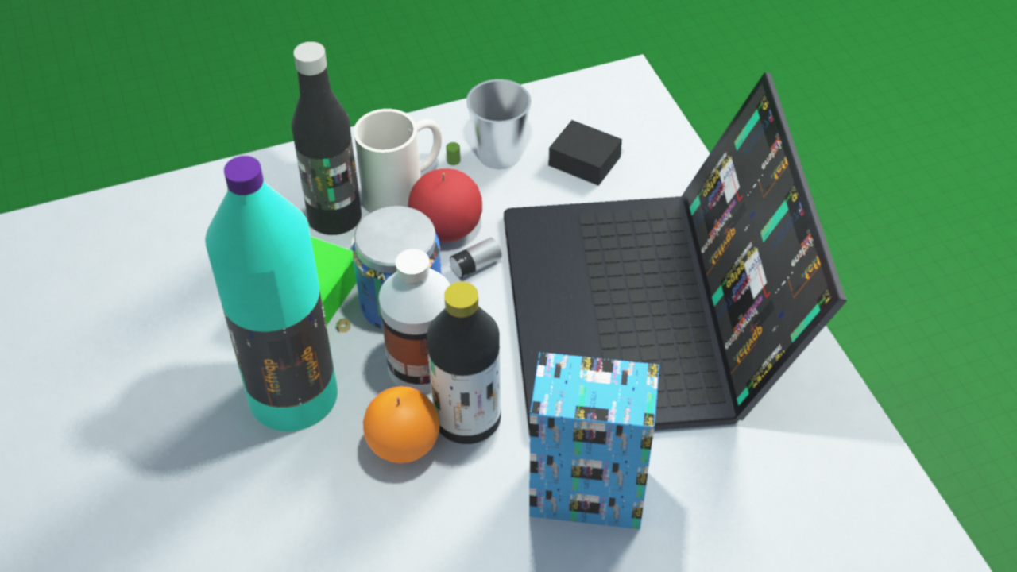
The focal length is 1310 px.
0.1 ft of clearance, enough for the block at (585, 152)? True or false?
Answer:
False.
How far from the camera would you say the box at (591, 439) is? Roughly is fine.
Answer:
Roughly 4 ft.
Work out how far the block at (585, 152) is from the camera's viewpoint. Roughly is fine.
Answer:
Roughly 5 ft.
